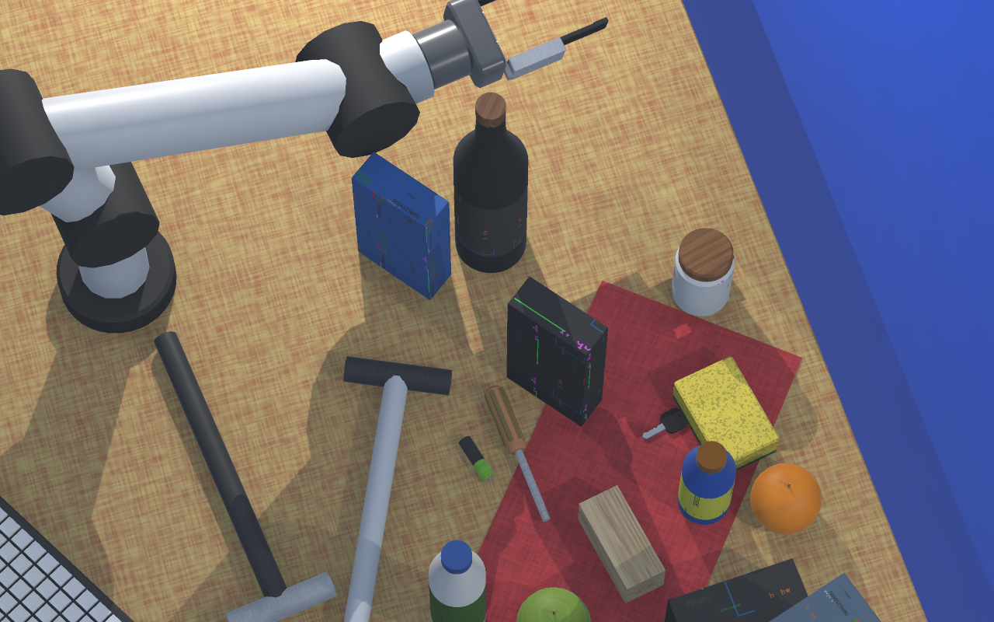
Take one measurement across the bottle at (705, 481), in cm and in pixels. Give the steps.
Real size ≈ 5.2 cm
Edges: (680, 477), (732, 487)
Size in the image = √((732 − 680)² + (487 − 477)²) = 53 px
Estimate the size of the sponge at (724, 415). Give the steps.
Real size ≈ 11.0 cm
Edges: (699, 370), (752, 463)
Size in the image = √((752 − 699)² + (463 − 370)²) = 107 px
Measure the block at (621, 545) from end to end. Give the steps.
Real size ≈ 11.0 cm
Edges: (594, 496), (648, 592)
Size in the image = √((648 − 594)² + (592 − 496)²) = 110 px
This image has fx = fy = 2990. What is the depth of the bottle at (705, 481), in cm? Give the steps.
Distance from the camera = focal length × real size / size in the image = 2990 × 5.2 / 53 = 293.4 cm
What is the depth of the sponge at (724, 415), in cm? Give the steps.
Distance from the camera = focal length × real size / size in the image = 2990 × 11.0 / 107 = 307.4 cm
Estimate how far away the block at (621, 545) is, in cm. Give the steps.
Distance from the camera = focal length × real size / size in the image = 2990 × 11.0 / 110 = 299.0 cm
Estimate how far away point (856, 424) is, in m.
3.83
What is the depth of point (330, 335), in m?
3.14
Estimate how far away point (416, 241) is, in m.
3.05
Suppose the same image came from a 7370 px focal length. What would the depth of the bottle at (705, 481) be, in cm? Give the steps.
Distance from the camera = focal length × real size / size in the image = 7370 × 5.2 / 53 = 723.1 cm
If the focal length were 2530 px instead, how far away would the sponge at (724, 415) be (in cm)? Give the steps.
Distance from the camera = focal length × real size / size in the image = 2530 × 11.0 / 107 = 260.1 cm
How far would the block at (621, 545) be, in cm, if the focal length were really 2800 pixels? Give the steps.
Distance from the camera = focal length × real size / size in the image = 2800 × 11.0 / 110 = 280.0 cm
